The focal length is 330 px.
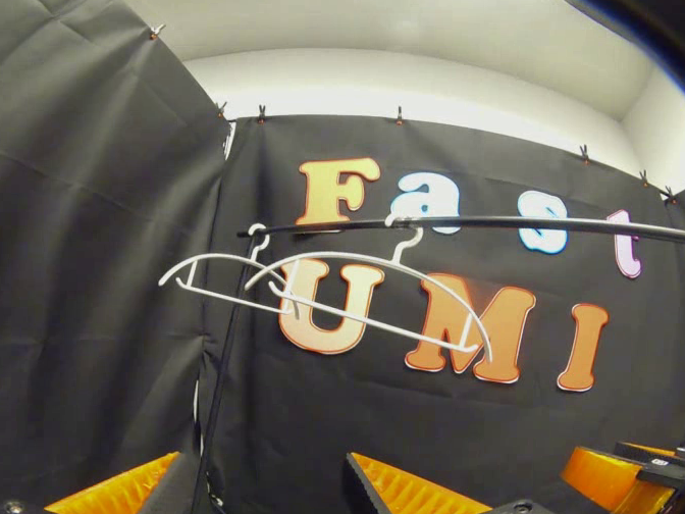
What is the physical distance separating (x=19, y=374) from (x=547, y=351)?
1183mm

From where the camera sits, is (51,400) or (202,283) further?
(202,283)

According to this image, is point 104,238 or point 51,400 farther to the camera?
point 104,238

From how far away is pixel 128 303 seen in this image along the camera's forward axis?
0.617m

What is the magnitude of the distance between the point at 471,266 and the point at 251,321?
66.1 centimetres

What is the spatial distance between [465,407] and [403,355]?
0.237m

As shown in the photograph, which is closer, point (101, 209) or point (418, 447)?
point (101, 209)

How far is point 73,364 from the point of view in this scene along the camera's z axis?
43.4cm

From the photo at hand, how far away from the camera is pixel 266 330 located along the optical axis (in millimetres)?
914

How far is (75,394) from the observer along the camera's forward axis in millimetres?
426

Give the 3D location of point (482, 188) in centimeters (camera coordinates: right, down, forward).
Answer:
(43.8, -24.8, 92.5)

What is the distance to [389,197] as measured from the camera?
3.155 feet

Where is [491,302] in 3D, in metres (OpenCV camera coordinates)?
(0.398, 0.118, 0.789)

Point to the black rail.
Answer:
(537, 224)

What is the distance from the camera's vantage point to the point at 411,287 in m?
0.853

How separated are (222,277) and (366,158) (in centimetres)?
63.9

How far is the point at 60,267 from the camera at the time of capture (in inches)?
16.36

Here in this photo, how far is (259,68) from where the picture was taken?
73.73 inches
